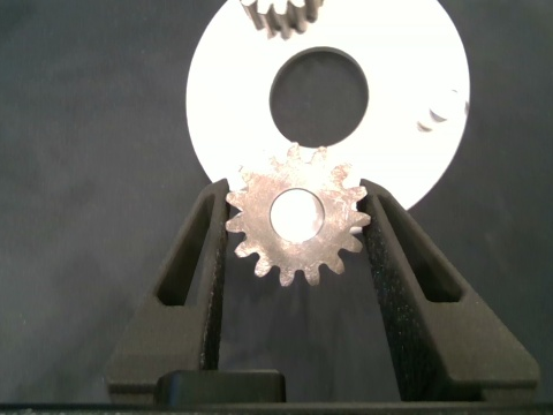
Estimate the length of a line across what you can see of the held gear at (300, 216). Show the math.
Actual span ≈ 4.0 cm
Opposite edges: (236, 249), (360, 186)
Apparent span = √((360 − 236)² + (249 − 186)²) = 139 px
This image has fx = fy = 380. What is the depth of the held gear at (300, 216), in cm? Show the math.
Distance = focal length × actual span / apparent span = 380 × 4.0 / 139 = 10.9 cm
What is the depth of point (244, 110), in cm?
19.3
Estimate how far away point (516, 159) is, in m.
0.17
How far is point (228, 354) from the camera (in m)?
0.21
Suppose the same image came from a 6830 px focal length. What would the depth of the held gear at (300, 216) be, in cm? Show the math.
Distance = focal length × actual span / apparent span = 6830 × 4.0 / 139 = 196.5 cm
